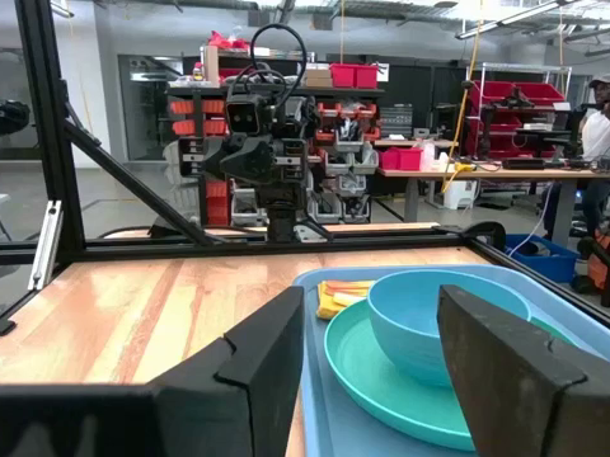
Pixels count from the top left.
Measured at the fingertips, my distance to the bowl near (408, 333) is twenty-four centimetres.
